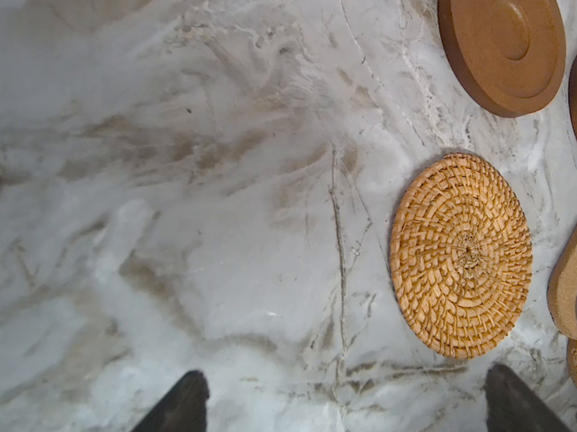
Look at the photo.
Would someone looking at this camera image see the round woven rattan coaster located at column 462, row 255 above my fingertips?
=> Yes
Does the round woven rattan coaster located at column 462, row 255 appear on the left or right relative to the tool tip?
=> Right
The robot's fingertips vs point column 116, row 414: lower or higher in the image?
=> Higher
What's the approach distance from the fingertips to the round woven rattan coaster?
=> Approx. 10.6 cm
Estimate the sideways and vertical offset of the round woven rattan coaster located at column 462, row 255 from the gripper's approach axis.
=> Right: 6.6 cm / down: 4.5 cm
